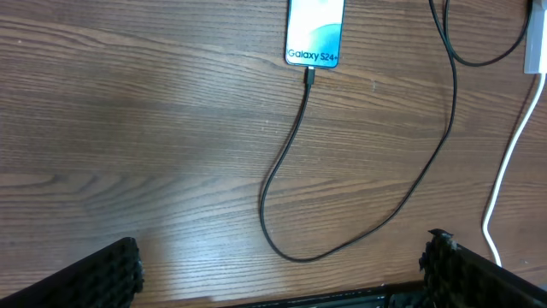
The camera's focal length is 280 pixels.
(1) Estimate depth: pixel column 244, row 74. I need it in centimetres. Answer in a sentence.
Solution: The distance from the camera to pixel column 244, row 74 is 35.0 cm.
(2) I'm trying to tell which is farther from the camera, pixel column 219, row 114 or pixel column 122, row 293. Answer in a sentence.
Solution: Between pixel column 219, row 114 and pixel column 122, row 293, the more distant from the lens is pixel column 219, row 114.
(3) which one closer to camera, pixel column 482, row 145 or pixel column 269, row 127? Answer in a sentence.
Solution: Checking pixel column 482, row 145 against pixel column 269, row 127, the one with less depth is pixel column 269, row 127.
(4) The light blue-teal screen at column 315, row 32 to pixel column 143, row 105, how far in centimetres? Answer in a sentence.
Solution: Between the light blue-teal screen at column 315, row 32 and pixel column 143, row 105, the distance is 23.2 cm.
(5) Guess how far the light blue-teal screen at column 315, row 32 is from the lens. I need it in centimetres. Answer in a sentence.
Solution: The light blue-teal screen at column 315, row 32 is at a depth of 35.6 cm.
